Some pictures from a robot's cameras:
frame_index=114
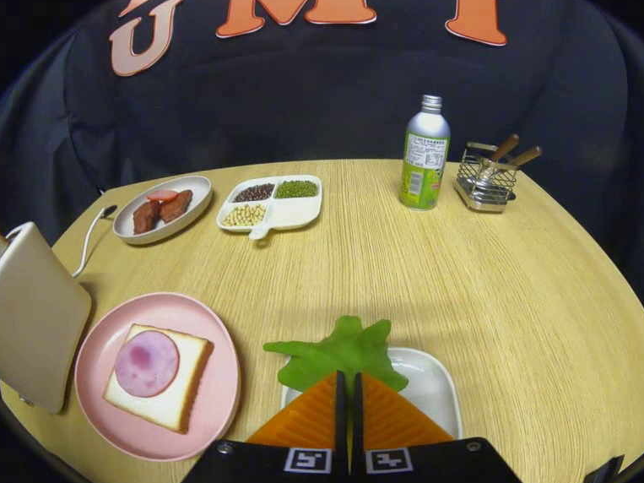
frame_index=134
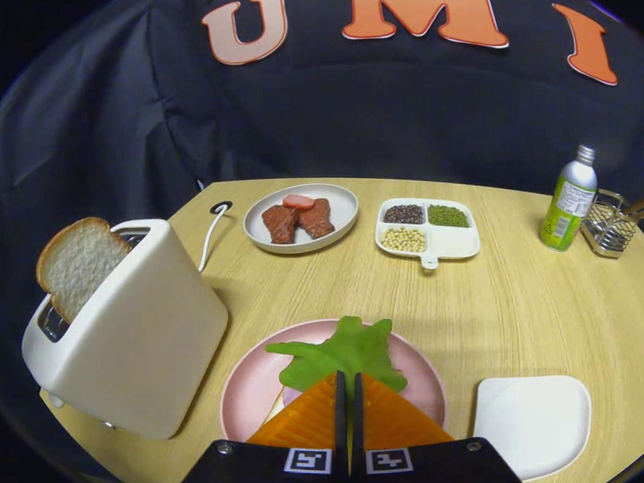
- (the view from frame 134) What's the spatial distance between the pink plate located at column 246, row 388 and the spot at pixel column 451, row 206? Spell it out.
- four hundred forty-seven millimetres
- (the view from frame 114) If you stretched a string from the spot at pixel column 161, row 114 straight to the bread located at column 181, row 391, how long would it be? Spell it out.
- seven hundred ninety-one millimetres
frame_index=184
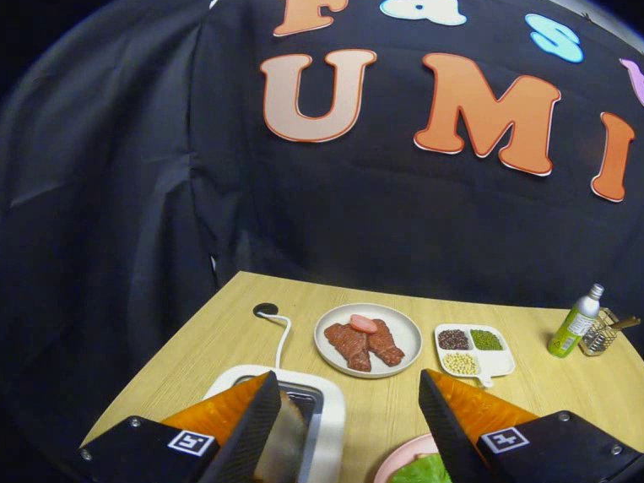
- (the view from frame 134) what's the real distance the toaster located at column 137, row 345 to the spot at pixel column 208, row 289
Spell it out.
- one hundred nineteen millimetres
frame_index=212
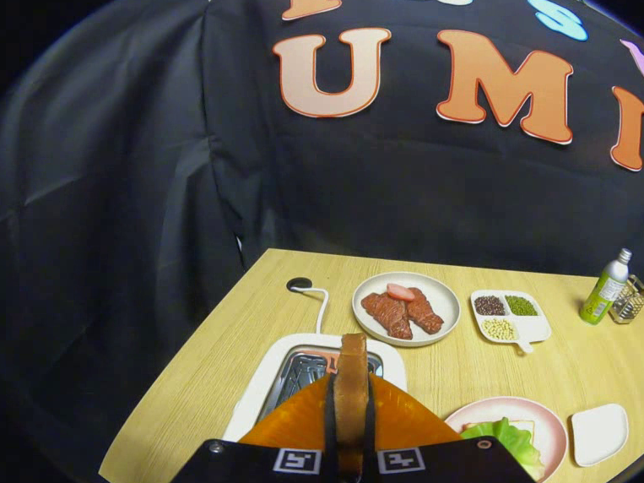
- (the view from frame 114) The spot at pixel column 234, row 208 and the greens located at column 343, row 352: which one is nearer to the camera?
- the greens located at column 343, row 352
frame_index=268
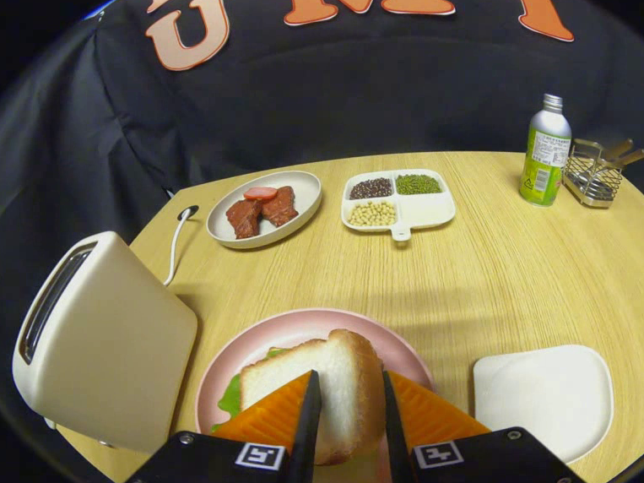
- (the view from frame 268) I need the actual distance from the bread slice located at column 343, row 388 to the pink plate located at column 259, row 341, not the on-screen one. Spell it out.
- one hundred forty-one millimetres
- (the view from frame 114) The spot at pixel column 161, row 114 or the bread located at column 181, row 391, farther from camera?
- the spot at pixel column 161, row 114
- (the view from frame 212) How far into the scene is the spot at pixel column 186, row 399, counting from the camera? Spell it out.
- three hundred millimetres
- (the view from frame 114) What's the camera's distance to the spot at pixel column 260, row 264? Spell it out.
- three hundred thirty-five millimetres
